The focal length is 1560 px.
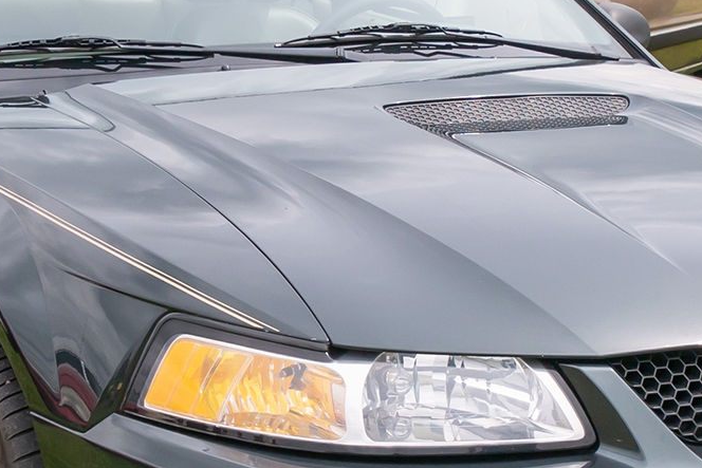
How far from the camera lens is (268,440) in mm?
1910

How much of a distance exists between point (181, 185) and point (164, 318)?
31cm

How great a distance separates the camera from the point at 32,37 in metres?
2.95

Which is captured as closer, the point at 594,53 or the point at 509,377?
the point at 509,377

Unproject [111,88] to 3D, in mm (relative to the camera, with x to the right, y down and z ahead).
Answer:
(-422, -257, 2781)

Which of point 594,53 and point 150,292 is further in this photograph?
point 594,53

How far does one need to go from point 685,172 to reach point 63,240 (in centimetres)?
96

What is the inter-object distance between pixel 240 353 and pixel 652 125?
105cm

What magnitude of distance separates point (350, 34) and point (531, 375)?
140 centimetres

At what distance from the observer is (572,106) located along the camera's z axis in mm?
2790

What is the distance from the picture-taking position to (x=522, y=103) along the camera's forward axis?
279 centimetres

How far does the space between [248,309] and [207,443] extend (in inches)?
6.9

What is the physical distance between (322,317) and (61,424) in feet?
1.37

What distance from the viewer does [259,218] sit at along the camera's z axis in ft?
7.07

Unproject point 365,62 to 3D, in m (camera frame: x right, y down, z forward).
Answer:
(0.03, -0.33, 3.03)

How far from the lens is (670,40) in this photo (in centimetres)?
841

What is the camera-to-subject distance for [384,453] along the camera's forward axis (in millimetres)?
1886

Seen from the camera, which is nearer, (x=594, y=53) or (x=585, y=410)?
(x=585, y=410)

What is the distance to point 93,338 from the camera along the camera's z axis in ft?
6.83

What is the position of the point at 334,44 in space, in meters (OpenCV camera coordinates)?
(-0.03, -0.38, 3.12)

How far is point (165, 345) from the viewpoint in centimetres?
201
